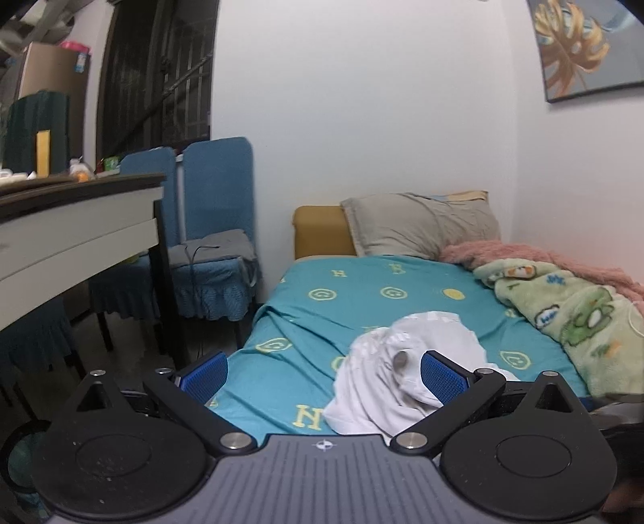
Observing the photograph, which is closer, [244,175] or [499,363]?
[499,363]

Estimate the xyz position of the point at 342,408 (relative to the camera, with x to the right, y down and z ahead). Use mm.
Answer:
(26, 181, 402)

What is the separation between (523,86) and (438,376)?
1600 millimetres

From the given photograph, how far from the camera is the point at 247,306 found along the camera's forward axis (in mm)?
1168

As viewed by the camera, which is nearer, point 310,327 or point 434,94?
point 310,327

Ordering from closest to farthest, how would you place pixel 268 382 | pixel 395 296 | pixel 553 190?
pixel 268 382 → pixel 395 296 → pixel 553 190

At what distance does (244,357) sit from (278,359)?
0.083 meters

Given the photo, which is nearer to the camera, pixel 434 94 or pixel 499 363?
pixel 499 363

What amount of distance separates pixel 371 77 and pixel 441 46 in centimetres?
41.9

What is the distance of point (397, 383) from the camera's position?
1.319ft

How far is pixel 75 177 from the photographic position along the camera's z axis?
640 millimetres

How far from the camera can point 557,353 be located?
20.55 inches

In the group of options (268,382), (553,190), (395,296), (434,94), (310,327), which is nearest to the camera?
(268,382)

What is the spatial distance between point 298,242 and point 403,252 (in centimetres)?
44.6

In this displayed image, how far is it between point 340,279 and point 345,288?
0.076 meters

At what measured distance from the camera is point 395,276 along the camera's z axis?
95.8 centimetres

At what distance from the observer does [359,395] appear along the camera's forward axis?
0.426 m

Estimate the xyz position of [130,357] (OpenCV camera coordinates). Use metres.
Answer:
(-0.879, 0.343, 1.131)

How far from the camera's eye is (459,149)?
122.4 centimetres

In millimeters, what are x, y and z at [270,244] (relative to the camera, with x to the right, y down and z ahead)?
(-262, -181, 1438)

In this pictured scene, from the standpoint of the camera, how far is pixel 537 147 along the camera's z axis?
101.3cm

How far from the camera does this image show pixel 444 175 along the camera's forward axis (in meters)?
1.270

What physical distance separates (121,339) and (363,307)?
1234 mm
